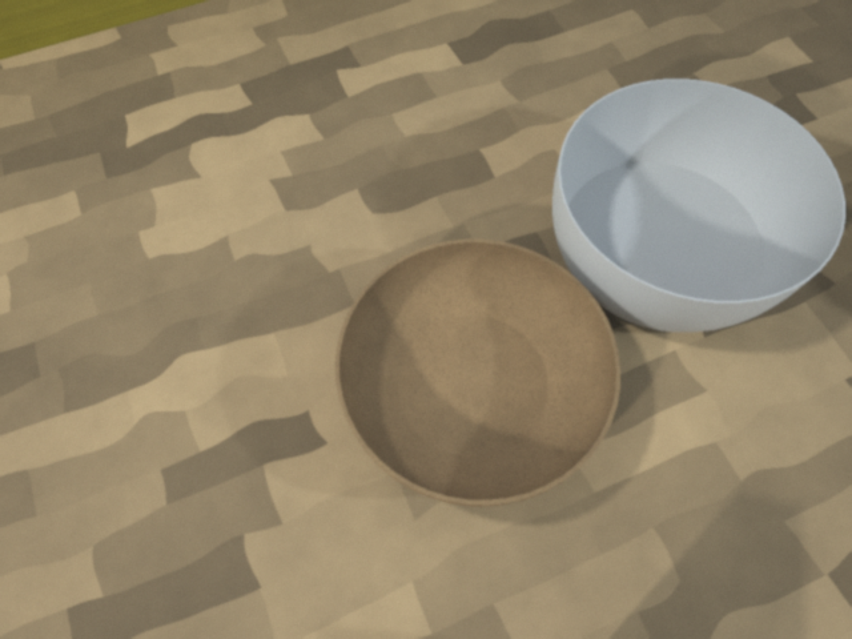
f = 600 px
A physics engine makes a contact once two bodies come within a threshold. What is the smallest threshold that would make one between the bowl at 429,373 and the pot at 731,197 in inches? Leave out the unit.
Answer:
0.4
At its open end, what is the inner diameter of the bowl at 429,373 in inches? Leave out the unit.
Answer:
6.8
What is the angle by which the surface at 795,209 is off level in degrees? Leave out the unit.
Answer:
78
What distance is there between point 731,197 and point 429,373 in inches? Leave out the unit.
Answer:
11.3
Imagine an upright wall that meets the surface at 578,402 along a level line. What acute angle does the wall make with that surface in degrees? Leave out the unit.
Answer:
53
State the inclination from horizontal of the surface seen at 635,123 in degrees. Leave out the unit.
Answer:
80
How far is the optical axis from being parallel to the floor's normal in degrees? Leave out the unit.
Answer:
26
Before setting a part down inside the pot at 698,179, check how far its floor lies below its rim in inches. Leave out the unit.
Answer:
2.9
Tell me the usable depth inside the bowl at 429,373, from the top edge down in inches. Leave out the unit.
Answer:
1.7
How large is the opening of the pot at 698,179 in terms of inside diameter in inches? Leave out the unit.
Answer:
7.2
